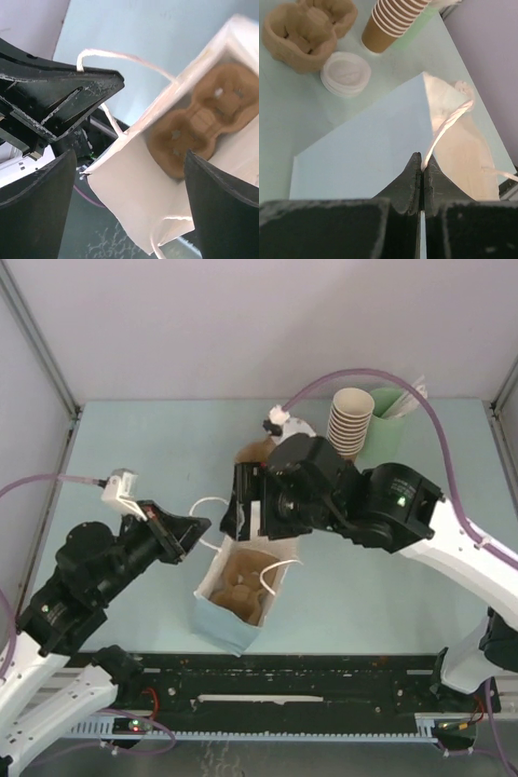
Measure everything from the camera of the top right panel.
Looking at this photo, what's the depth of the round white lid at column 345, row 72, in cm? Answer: 49.7
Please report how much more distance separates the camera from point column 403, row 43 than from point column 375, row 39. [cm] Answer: 9.7
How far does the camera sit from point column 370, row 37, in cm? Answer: 56.2
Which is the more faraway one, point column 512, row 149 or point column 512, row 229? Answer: point column 512, row 149
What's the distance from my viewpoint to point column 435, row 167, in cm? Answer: 11.2
